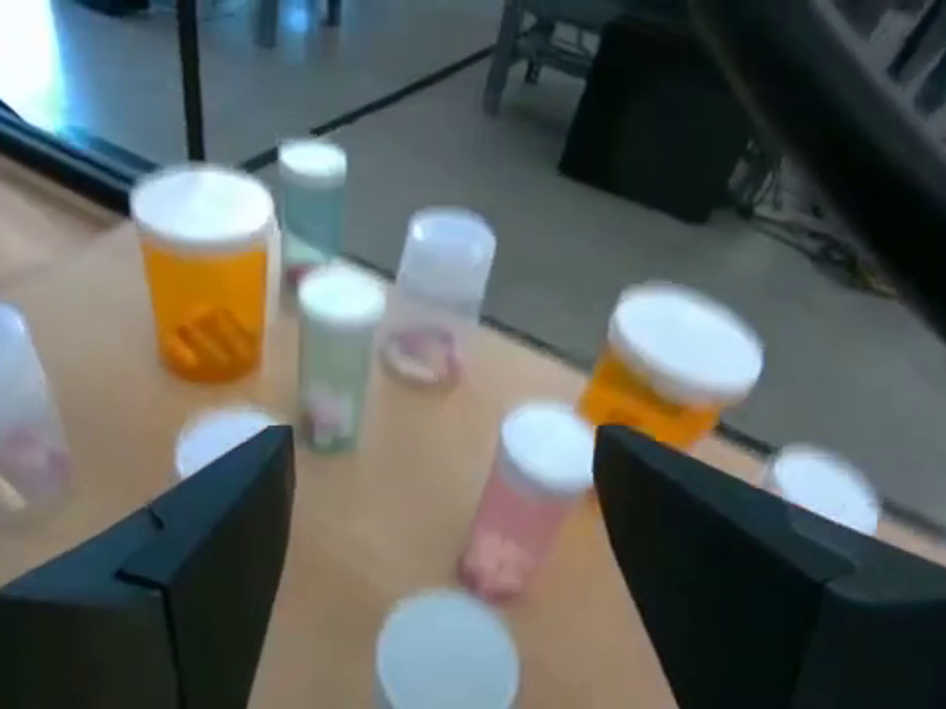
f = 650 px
### Bucketing x into two bins where bin 0 is the right half, which does the orange bottle at 209,296 fall in, column 1 or column 0?
Options: column 0 | column 1
column 1

### In a left-to-right scan of the image, is the orange bottle at 209,296 met before or after the midpoint?
Options: before | after
before

